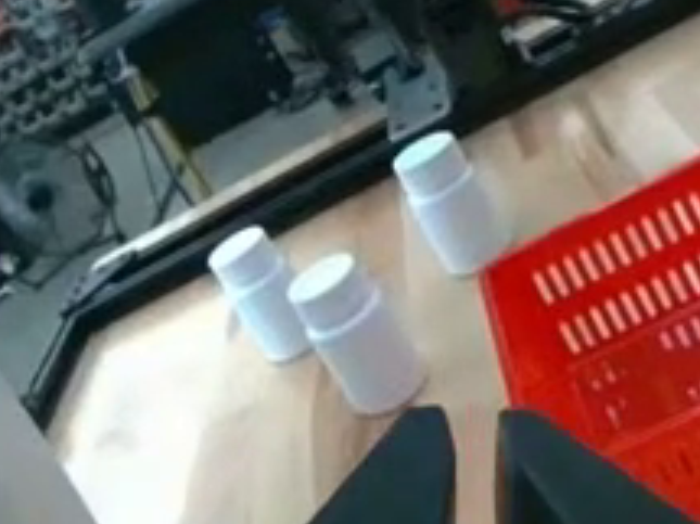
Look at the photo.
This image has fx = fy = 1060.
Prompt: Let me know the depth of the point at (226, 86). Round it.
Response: I'd estimate 125cm.

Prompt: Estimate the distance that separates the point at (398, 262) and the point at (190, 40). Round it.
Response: Roughly 65cm.

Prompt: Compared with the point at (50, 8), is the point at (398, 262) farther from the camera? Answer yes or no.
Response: no

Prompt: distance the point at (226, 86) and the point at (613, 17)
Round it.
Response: Just about 60cm.

